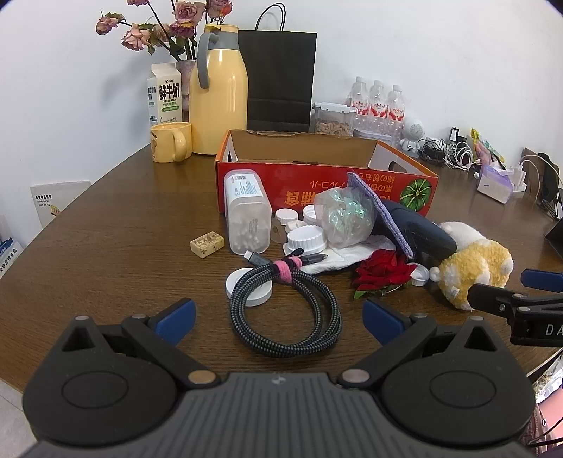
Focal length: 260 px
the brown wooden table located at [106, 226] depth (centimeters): 30.4
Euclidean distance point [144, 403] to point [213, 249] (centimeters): 23.0
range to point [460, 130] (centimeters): 77.2
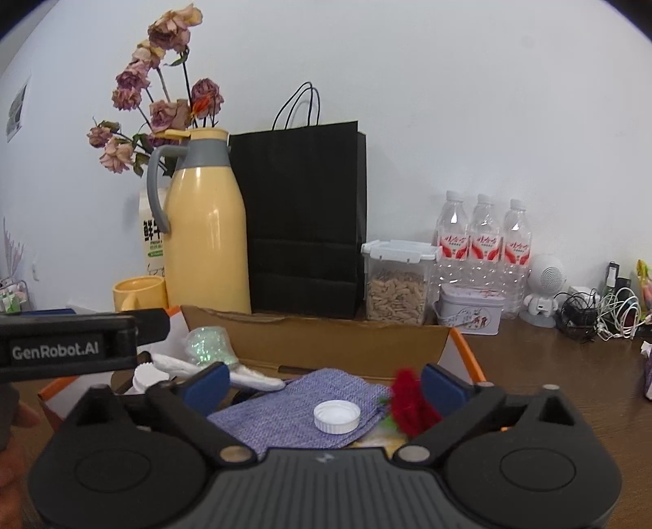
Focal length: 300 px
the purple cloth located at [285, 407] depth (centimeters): 20.4
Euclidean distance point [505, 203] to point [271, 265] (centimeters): 46.4
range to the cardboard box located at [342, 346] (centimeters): 33.0
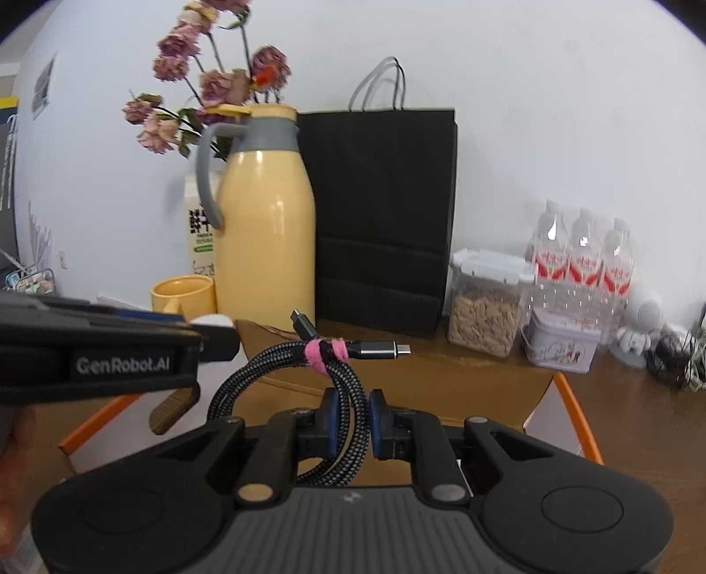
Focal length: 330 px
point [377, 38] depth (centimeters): 42.9
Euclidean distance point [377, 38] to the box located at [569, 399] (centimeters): 62.0
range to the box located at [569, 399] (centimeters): 21.9
